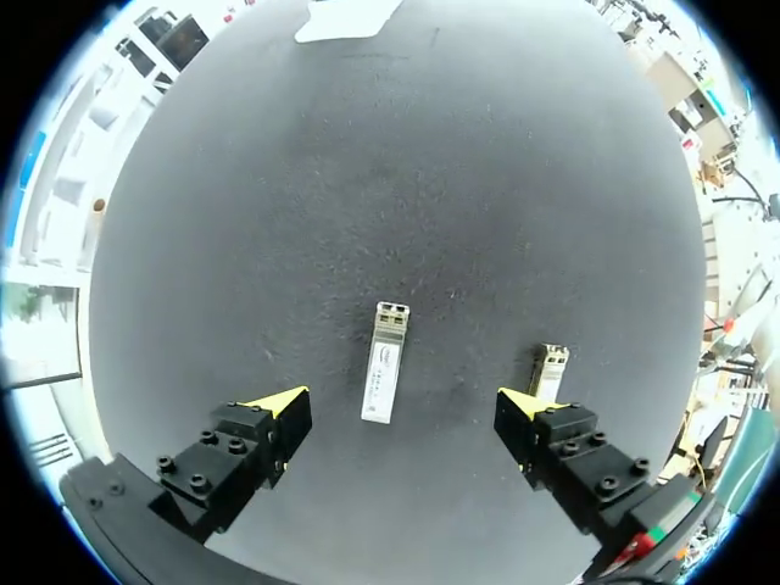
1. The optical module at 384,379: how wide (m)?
It measures about 0.014 m.
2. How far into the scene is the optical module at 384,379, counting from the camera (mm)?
Maybe 108 mm.
